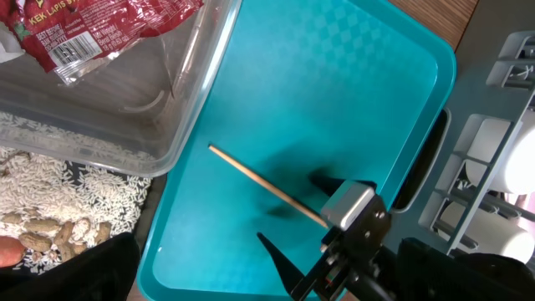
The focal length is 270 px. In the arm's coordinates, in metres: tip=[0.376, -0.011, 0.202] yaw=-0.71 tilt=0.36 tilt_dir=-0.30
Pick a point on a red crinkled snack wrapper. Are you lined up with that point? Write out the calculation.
Red crinkled snack wrapper: at (68, 30)
Where the gripper would land: (202, 124)
Error right in the image ~ -0.095 m
Error up in the image ~ 0.083 m
Image right, in the arm's axes = (cos(yaw), sin(yaw)) = (cos(-0.71), sin(-0.71)) = (0.758, -0.652)
Image up, in the arm's axes = (-sin(yaw), cos(yaw)) = (0.652, 0.758)
Move = error right * image right + error up * image up = -0.095 * (0.758, -0.652) + 0.083 * (0.652, 0.758) = (-0.018, 0.125) m
New position = tip + move = (0.376, -0.011) + (-0.018, 0.125) = (0.358, 0.114) m
Length of the move = sqrt((-0.018)**2 + 0.125**2) = 0.126 m
Lined up (within 0.02 m)? 0.126 >= 0.02, so no
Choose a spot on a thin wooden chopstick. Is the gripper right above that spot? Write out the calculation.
Thin wooden chopstick: at (296, 204)
Where the gripper would land: (202, 124)
Error right in the image ~ 0.110 m
Error up in the image ~ -0.110 m
Image right, in the arm's axes = (cos(yaw), sin(yaw)) = (cos(-0.71), sin(-0.71)) = (0.758, -0.652)
Image up, in the arm's axes = (-sin(yaw), cos(yaw)) = (0.652, 0.758)
Move = error right * image right + error up * image up = 0.110 * (0.758, -0.652) + (-0.110) * (0.652, 0.758) = (0.012, -0.155) m
New position = tip + move = (0.376, -0.011) + (0.012, -0.155) = (0.388, -0.166) m
Length of the move = sqrt(0.012**2 + (-0.155)**2) = 0.155 m
Lined up (within 0.02 m)? 0.155 >= 0.02, so no
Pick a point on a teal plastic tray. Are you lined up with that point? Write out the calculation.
Teal plastic tray: at (331, 88)
Where the gripper would land: (202, 124)
Error right in the image ~ 0.148 m
Error up in the image ~ 0.035 m
Image right, in the arm's axes = (cos(yaw), sin(yaw)) = (cos(-0.71), sin(-0.71)) = (0.758, -0.652)
Image up, in the arm's axes = (-sin(yaw), cos(yaw)) = (0.652, 0.758)
Move = error right * image right + error up * image up = 0.148 * (0.758, -0.652) + 0.035 * (0.652, 0.758) = (0.135, -0.070) m
New position = tip + move = (0.376, -0.011) + (0.135, -0.070) = (0.511, -0.081) m
Length of the move = sqrt(0.135**2 + (-0.070)**2) = 0.152 m
Lined up (within 0.02 m)? 0.152 >= 0.02, so no
